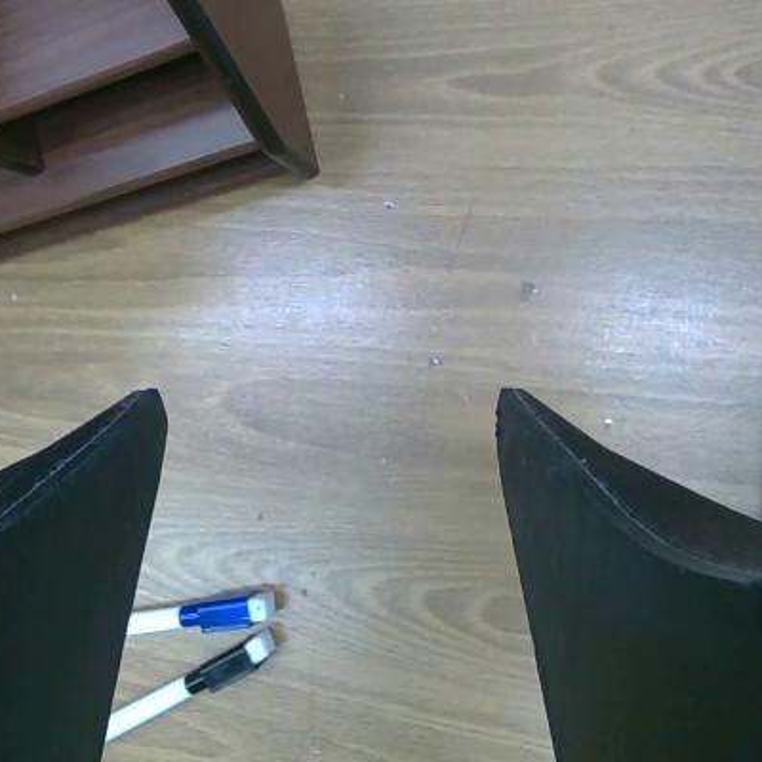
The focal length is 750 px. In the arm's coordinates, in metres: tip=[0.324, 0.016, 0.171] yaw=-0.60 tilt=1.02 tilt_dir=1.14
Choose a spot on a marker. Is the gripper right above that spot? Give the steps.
Marker: pixel (244, 658)
Spot straight below the gripper: (446, 405)
Error right in the image ≈ -0.082 m
Error up in the image ≈ -0.100 m
Image right, in the arm's axes = (cos(yaw), sin(yaw)) = (cos(-0.60), sin(-0.60)) = (0.825, -0.565)
Image up, in the arm's axes = (-sin(yaw), cos(yaw)) = (0.565, 0.825)
Move = error right × image right + error up × image up = -0.082 × (0.825, -0.565) + (-0.100) × (0.565, 0.825) = (-0.124, -0.036) m
New position = tip + move = (0.324, 0.016) + (-0.124, -0.036) = (0.200, -0.020) m
Length of the move = √((-0.124)² + (-0.036)²) = 0.129 m
Lined up (within 0.02 m)? 0.129 ≥ 0.02, so no
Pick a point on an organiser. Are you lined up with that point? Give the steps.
Organiser: pixel (50, 58)
Spot straight below the gripper: (446, 405)
Error right in the image ≈ -0.122 m
Error up in the image ≈ 0.121 m
Image right, in the arm's axes = (cos(yaw), sin(yaw)) = (cos(-0.60), sin(-0.60)) = (0.825, -0.565)
Image up, in the arm's axes = (-sin(yaw), cos(yaw)) = (0.565, 0.825)
Move = error right × image right + error up × image up = -0.122 × (0.825, -0.565) + 0.121 × (0.565, 0.825) = (-0.032, 0.169) m
New position = tip + move = (0.324, 0.016) + (-0.032, 0.169) = (0.292, 0.185) m
Length of the move = √((-0.032)² + 0.169²) = 0.172 m
Lined up (within 0.02 m)? 0.172 ≥ 0.02, so no
